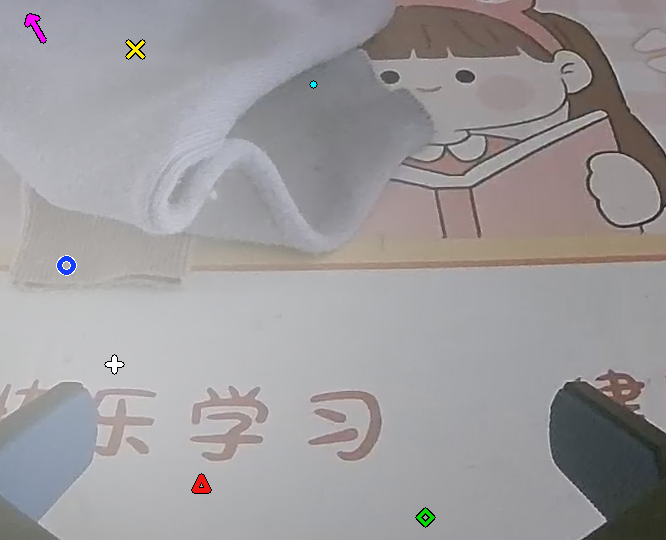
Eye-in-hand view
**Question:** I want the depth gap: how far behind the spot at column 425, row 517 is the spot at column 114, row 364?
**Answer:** 3.8 cm

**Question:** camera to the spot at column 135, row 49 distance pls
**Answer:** 26.3 cm

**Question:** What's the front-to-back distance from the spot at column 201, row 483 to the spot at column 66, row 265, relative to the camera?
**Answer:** 5.0 cm

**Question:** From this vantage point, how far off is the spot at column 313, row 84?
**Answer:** 32.4 cm

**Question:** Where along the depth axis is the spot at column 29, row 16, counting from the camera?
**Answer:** 26.3 cm

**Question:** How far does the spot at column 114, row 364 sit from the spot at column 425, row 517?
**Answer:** 11.6 cm

